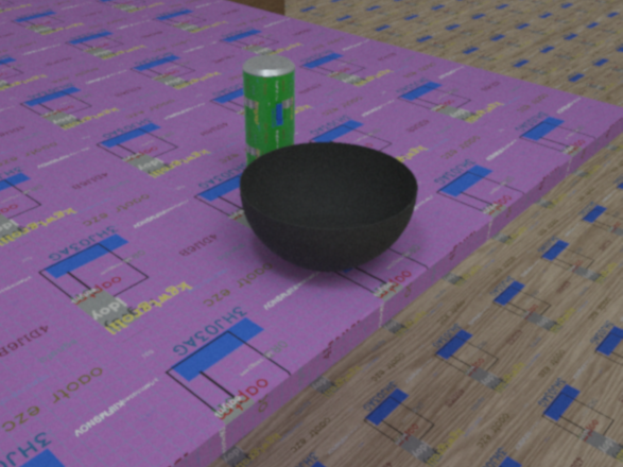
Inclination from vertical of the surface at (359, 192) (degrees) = 34 deg
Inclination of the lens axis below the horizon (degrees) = 34 deg
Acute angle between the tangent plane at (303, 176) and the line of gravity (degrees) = 24 deg
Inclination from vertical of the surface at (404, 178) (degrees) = 5 deg
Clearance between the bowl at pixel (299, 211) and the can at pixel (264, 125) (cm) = 3 cm
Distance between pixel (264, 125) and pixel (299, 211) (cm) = 10 cm
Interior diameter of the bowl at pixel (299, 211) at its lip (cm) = 16 cm
